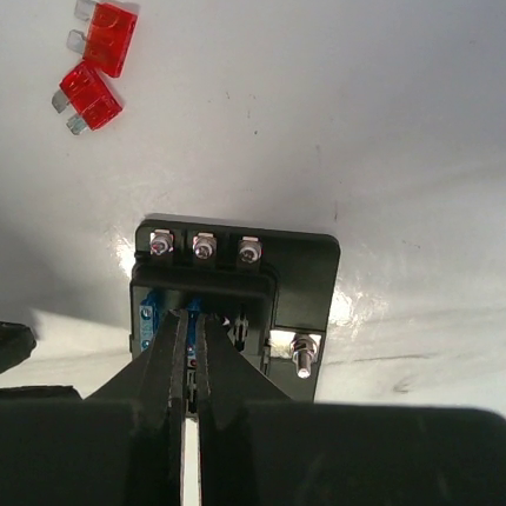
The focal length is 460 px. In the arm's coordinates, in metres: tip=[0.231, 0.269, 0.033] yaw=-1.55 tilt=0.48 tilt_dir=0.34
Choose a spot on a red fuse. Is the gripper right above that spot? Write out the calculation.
Red fuse: pixel (84, 90)
Going straight down, the gripper lands at: (188, 308)
Gap right in the picture: about -0.036 m
Gap up in the picture: about 0.069 m
Picture right, in the arm's axes = (cos(yaw), sin(yaw)) = (cos(-1.55), sin(-1.55)) = (0.021, -1.000)
Picture up, in the arm's axes = (-sin(yaw), cos(yaw)) = (1.000, 0.021)
Move = gap right * picture right + gap up * picture up = -0.036 * (0.021, -1.000) + 0.069 * (1.000, 0.021) = (0.068, 0.037) m
Target = tip + move = (0.231, 0.269) + (0.068, 0.037) = (0.299, 0.306) m
Distance to move = sqrt(0.068^2 + 0.037^2) = 0.077 m
Lined up (within 0.02 m)? 0.077 >= 0.02, so no
